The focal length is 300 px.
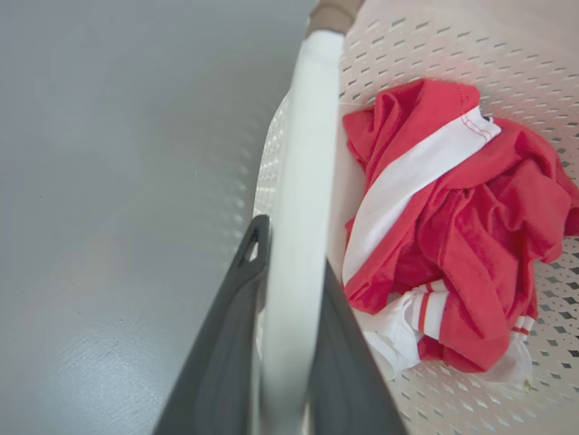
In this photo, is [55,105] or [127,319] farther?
[127,319]

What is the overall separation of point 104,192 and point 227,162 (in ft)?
0.263

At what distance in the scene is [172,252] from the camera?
0.194 metres

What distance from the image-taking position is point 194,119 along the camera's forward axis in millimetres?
190

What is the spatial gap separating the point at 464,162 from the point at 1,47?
273 mm

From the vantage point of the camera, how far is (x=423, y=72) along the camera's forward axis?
163mm

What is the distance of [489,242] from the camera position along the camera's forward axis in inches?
6.78

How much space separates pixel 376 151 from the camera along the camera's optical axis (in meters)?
0.182

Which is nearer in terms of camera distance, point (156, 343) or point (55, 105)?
point (55, 105)

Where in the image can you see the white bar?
(301, 180)

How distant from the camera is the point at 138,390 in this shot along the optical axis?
0.191 meters

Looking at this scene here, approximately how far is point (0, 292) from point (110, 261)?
64mm

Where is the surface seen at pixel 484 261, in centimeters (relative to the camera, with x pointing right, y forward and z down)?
(11.2, 17.4, 2.5)

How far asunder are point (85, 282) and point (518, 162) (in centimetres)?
27.7

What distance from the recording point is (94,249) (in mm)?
176

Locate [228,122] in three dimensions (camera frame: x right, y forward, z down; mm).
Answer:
(-42, 198, -65)

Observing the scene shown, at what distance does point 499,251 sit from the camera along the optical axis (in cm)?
17.3
